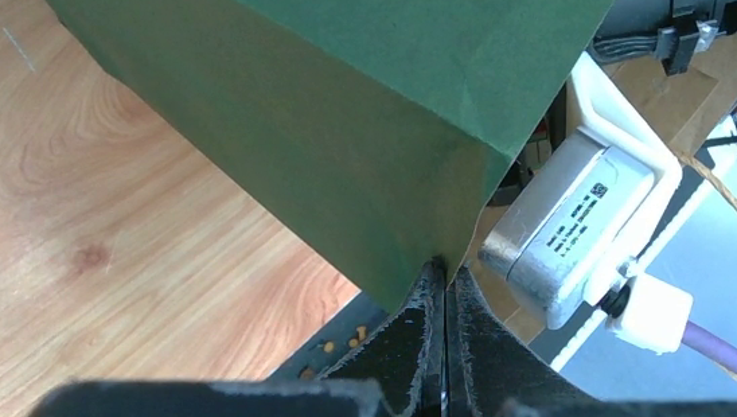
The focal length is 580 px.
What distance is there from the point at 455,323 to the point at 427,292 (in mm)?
17

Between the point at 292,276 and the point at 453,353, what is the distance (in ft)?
0.907

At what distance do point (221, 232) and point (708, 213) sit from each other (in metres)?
0.431

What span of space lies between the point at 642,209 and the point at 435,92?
68 millimetres

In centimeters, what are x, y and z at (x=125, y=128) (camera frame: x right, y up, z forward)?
(-12.4, 4.1, 31.9)

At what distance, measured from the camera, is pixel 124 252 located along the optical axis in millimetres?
323

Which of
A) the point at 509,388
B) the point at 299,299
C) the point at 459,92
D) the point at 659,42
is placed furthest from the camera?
the point at 299,299

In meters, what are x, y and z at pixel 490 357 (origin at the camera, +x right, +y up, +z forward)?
(0.018, -0.022, 0.084)

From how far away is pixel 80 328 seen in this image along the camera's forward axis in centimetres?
31.8

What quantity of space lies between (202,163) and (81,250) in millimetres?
73

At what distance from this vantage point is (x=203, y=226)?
0.337m

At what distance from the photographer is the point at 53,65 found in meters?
0.305

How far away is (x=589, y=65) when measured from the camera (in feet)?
0.533

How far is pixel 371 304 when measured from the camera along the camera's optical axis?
0.386 metres

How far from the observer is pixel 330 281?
0.368 m

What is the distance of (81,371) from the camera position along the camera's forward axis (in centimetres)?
31.9

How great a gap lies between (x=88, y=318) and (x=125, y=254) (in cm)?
3.6

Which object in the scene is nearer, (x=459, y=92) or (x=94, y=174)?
(x=459, y=92)

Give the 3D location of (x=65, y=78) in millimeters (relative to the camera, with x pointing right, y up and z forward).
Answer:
(-148, 64, 308)

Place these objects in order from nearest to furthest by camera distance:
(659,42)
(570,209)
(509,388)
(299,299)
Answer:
(509,388)
(570,209)
(659,42)
(299,299)

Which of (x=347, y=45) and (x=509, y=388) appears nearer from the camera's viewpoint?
(x=509, y=388)

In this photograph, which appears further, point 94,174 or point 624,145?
point 94,174

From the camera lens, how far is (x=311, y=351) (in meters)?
0.371
